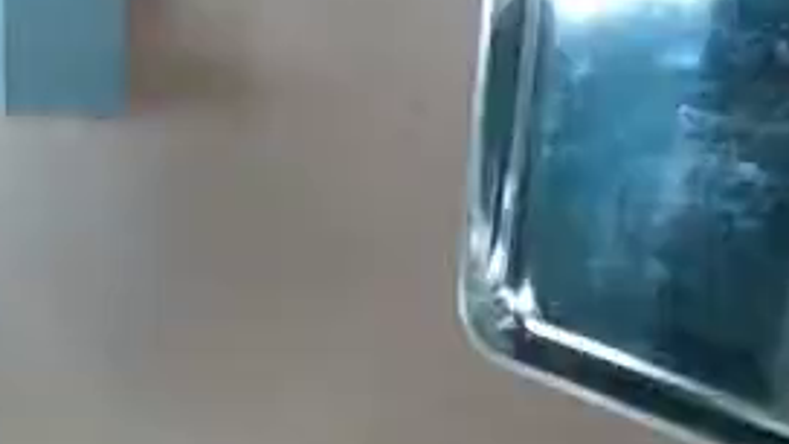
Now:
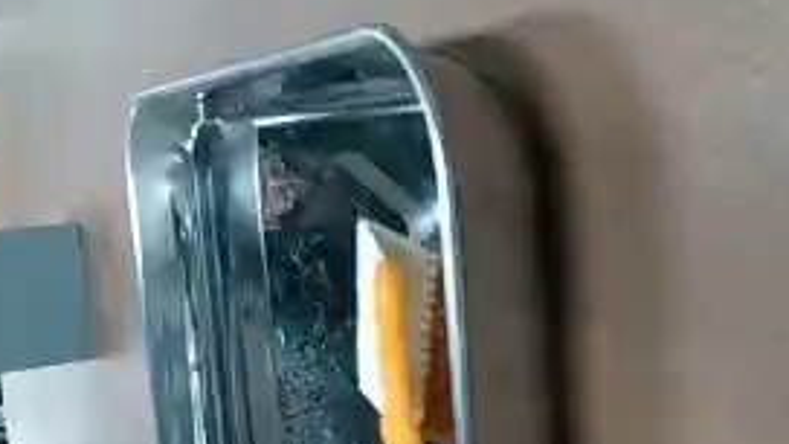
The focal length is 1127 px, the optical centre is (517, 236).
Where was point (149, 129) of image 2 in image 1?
out of view
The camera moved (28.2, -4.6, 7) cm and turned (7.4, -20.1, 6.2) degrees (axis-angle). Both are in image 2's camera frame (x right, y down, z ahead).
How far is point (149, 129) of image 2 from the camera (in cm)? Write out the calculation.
Match in image 1: out of view, so can't triangulate
Estimated depth ~ 38.6 cm
